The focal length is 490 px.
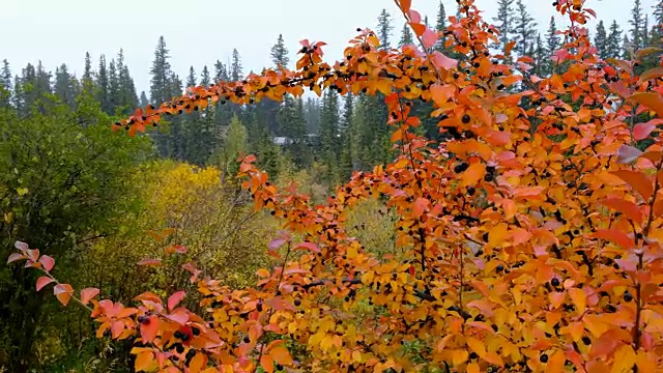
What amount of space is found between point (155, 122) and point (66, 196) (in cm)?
419

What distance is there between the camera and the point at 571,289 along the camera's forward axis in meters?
1.14

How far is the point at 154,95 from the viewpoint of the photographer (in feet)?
210

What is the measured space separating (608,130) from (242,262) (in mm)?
6369

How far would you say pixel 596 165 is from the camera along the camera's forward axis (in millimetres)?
2186

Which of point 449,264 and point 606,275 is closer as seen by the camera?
point 606,275

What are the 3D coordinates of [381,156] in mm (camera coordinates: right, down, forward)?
(3221, -1893, 31125)

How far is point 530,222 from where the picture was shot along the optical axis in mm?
1365

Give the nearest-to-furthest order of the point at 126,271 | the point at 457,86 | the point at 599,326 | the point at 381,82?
the point at 599,326 → the point at 457,86 → the point at 381,82 → the point at 126,271

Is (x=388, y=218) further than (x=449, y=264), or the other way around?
(x=388, y=218)

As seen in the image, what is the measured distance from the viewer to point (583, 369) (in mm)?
1137

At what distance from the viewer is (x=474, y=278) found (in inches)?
89.5

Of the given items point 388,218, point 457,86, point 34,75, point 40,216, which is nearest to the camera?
point 457,86

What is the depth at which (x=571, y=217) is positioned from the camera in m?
1.92

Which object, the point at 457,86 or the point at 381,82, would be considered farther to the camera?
the point at 381,82

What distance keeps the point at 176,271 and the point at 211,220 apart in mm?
1342

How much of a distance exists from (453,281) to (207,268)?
16.5ft

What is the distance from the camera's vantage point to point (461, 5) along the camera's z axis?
2.52m

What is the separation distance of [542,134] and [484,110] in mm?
1293

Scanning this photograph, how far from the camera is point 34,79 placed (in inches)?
2067

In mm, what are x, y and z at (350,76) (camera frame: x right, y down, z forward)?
(74, -426, 1875)

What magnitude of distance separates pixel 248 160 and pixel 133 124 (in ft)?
1.82

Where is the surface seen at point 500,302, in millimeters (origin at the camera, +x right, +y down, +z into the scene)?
(490, 334, 1405)
